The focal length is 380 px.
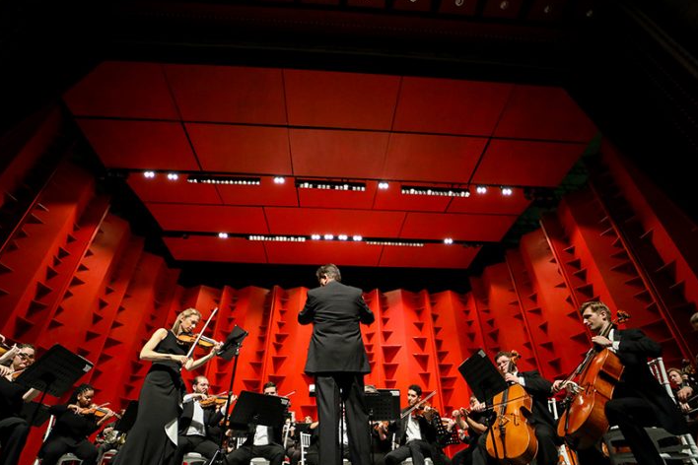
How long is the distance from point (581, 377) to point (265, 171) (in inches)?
204

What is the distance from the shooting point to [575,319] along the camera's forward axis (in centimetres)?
639

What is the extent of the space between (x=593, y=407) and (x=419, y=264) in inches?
261

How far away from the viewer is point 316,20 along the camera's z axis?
440cm

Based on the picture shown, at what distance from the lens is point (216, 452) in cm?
447

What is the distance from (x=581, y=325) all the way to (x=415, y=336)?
3414 millimetres

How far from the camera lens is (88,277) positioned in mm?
6525

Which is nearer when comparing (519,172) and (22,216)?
(22,216)

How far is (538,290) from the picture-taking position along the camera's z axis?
7218 millimetres

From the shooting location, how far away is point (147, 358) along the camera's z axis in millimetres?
2891

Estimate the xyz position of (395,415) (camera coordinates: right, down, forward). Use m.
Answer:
(0.55, 2.17, 4.57)

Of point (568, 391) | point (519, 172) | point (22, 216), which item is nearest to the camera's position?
point (568, 391)

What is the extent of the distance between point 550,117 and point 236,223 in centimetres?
592

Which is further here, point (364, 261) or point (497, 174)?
point (364, 261)

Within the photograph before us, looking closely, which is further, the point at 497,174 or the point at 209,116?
the point at 497,174

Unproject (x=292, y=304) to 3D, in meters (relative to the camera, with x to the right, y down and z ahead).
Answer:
(-1.35, 1.71, 9.03)

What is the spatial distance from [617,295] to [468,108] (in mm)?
3419

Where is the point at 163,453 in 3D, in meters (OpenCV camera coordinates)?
(-1.34, 1.60, 2.76)

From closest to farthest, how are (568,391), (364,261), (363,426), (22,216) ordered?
(363,426) → (568,391) → (22,216) → (364,261)

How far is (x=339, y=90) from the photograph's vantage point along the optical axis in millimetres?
5087

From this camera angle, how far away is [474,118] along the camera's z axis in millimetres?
5591

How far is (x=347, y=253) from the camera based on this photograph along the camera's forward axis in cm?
897

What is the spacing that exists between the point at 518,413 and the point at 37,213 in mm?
7035
